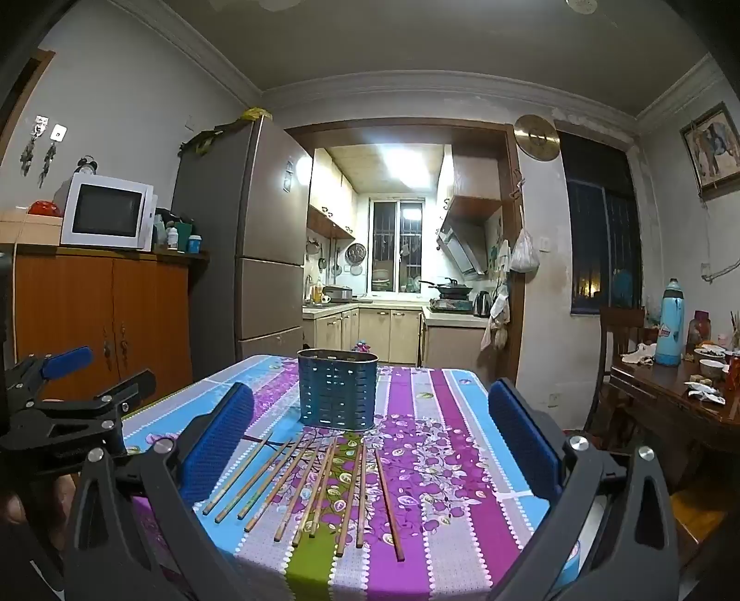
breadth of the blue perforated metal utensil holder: 14.3 cm
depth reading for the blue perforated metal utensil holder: 49.1 cm
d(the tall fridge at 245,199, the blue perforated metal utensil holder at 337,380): 95.7 cm
